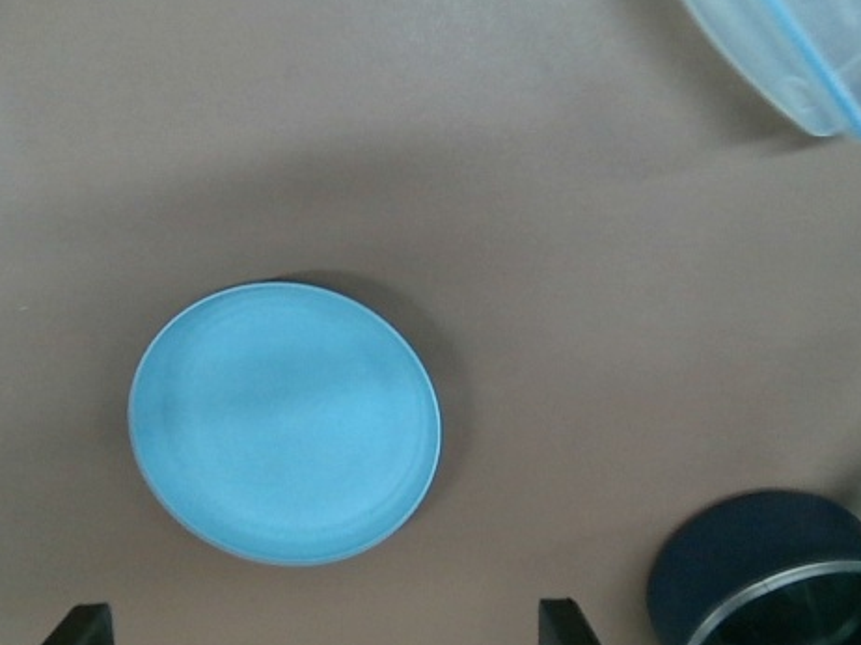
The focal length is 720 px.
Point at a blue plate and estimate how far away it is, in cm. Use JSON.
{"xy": [284, 409], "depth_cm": 47.3}
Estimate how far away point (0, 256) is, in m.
0.450
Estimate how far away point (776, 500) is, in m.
0.468
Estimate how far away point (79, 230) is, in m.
0.442
